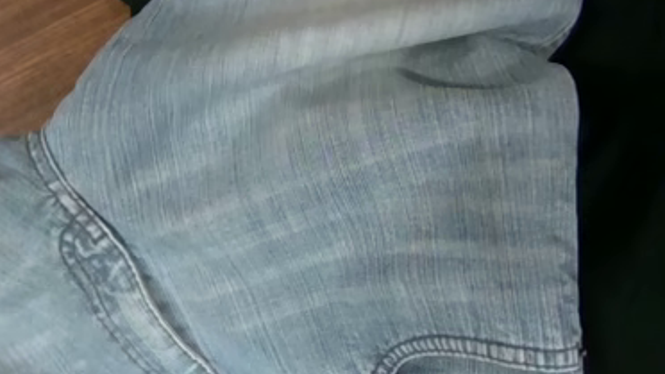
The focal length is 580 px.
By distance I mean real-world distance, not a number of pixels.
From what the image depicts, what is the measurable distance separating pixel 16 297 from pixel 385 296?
193 mm

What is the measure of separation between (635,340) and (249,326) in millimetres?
190

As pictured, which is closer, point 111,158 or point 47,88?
point 111,158

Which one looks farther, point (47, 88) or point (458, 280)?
point (47, 88)

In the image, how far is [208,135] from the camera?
0.912ft

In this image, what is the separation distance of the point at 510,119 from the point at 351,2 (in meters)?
0.092

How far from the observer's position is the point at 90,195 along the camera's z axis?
284mm

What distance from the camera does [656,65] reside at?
11.14 inches

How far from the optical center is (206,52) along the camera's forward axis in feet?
0.921

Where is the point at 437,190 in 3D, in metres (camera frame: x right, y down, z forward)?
(0.048, 0.002, 0.272)

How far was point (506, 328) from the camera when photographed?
0.272 meters

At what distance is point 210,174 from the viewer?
278mm

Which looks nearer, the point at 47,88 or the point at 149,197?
the point at 149,197

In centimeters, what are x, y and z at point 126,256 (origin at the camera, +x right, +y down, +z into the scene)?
(-10.5, 3.5, 28.6)

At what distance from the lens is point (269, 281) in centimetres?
28.1

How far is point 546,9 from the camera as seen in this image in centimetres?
28.2

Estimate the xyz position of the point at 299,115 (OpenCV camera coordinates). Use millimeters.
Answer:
(-16, -33, 276)

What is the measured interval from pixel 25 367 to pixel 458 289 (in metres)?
0.231

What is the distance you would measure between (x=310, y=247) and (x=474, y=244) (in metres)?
0.077

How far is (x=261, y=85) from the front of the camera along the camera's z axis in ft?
0.914

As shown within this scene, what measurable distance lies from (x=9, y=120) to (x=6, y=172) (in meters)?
0.037
